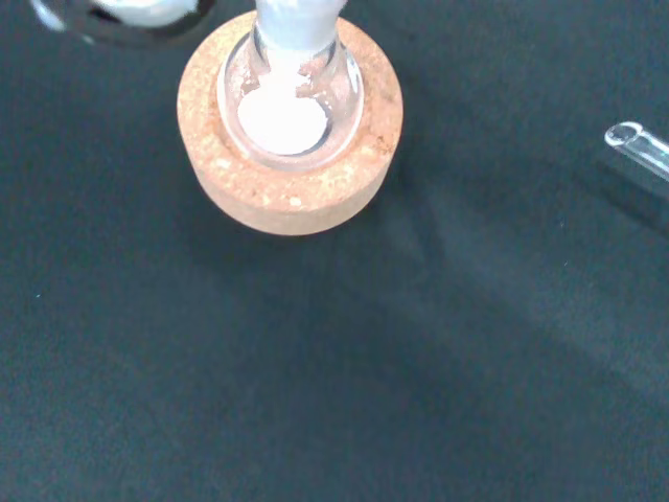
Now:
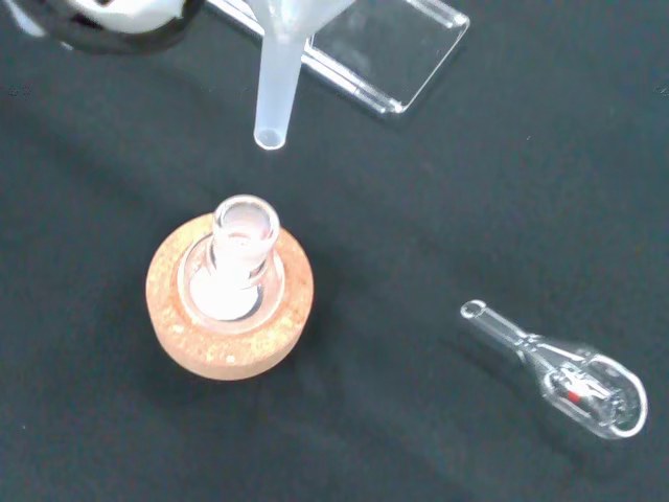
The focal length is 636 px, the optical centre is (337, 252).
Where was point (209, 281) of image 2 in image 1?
[260, 97]
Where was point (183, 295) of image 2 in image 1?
[227, 120]
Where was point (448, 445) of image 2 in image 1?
[588, 314]
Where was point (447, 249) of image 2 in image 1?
[581, 59]
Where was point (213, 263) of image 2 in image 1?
[264, 62]
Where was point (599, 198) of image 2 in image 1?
out of view
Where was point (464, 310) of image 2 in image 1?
[610, 136]
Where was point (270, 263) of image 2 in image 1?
[341, 65]
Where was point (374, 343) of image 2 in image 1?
[484, 186]
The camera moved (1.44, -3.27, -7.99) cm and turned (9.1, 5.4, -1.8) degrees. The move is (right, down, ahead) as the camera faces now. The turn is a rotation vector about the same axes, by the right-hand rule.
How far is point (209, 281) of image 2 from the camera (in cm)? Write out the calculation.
Same point in image 1: (260, 97)
Lens distortion: small
With the camera's turn undone = (260, 97) rotated by (-9.1, -5.4, 1.8) degrees = (204, 196)
Disparity in y = 196 − 281 = -85 px
Pixels from centre = 196 − 252 = -56 px
Depth = (focal length × move down − pixels from centre × move ahead) ÷ disparity = (636 × (-3.27) − (-56) × (-7.99)) ÷ (-85) = (-2079.72 − 447.44) ÷ (-85) = -2527.16 ÷ (-85) = 29.7 cm
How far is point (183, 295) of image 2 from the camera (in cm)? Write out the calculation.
Same point in image 1: (227, 120)
Lens distortion: small
With the camera's turn undone = (227, 120) rotated by (-9.1, -5.4, 1.8) degrees = (170, 217)
Disparity in y = 217 − 295 = -78 px
Pixels from centre = 217 − 252 = -35 px
Depth = (focal length × move down − pixels from centre × move ahead) ÷ disparity = (636 × (-3.27) − (-35) × (-7.99)) ÷ (-78) = (-2079.72 − 279.65) ÷ (-78) = -2359.37 ÷ (-78) = 30.2 cm
